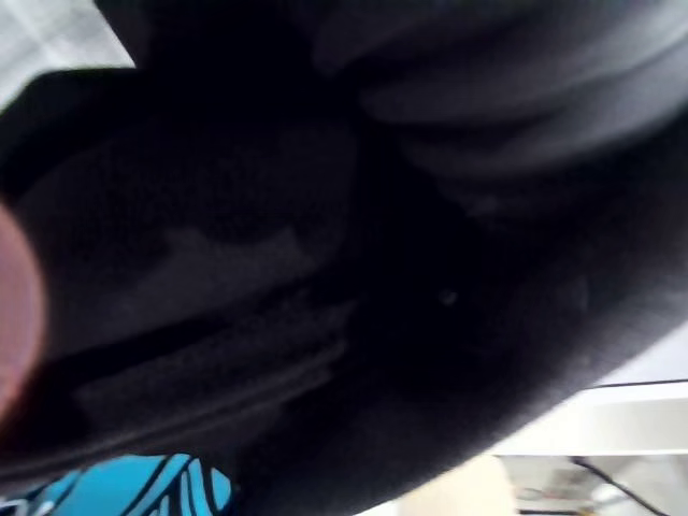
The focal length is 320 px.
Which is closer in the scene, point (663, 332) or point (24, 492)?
point (663, 332)

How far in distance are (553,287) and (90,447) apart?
0.10 metres

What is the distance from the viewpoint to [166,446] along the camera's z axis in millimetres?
80

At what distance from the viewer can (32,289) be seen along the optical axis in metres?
0.08

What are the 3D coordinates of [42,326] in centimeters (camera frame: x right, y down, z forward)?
(-7.6, 1.4, 8.0)

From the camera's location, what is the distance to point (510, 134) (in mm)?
51

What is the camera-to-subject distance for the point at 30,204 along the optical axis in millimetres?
78

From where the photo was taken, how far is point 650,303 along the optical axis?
53 millimetres

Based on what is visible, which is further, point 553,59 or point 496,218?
point 496,218

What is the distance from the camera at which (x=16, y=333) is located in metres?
0.08

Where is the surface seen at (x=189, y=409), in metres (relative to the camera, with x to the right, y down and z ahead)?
(-0.038, 0.033, 0.077)

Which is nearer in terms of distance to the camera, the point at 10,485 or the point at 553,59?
the point at 553,59

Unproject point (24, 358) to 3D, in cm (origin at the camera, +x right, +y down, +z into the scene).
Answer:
(-7.8, 2.1, 7.8)

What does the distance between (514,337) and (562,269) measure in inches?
0.62

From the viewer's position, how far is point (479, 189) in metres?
0.06

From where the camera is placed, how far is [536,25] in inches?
1.47

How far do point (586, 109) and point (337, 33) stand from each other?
0.125ft

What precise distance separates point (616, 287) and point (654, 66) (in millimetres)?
33

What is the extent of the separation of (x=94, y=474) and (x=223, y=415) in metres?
0.03

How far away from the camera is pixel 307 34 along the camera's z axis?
5.9cm
